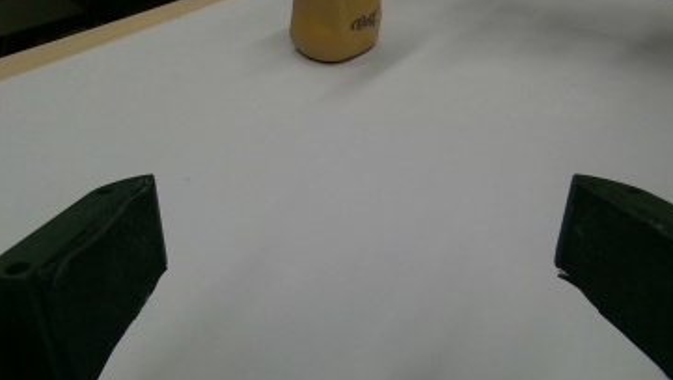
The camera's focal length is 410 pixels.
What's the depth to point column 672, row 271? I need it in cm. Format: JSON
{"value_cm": 7.0}
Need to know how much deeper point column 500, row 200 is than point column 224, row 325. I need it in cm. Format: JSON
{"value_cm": 6.0}
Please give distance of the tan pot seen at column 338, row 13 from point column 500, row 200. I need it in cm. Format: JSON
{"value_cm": 20.0}
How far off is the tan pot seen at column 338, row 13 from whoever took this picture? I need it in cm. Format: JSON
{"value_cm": 33.0}
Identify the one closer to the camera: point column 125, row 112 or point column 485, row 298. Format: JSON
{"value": "point column 485, row 298"}
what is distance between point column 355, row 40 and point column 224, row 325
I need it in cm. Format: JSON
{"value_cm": 26.5}
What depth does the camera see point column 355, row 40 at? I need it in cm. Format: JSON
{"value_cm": 35.2}
